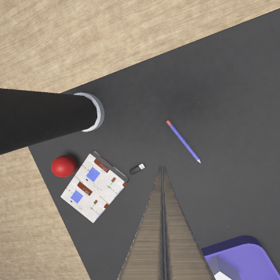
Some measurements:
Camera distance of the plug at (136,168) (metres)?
0.358 metres
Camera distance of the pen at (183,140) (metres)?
0.310 metres
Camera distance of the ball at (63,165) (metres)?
0.369 metres
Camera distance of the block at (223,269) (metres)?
0.329 metres
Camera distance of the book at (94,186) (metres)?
0.392 metres
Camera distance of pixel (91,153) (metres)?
0.396 metres
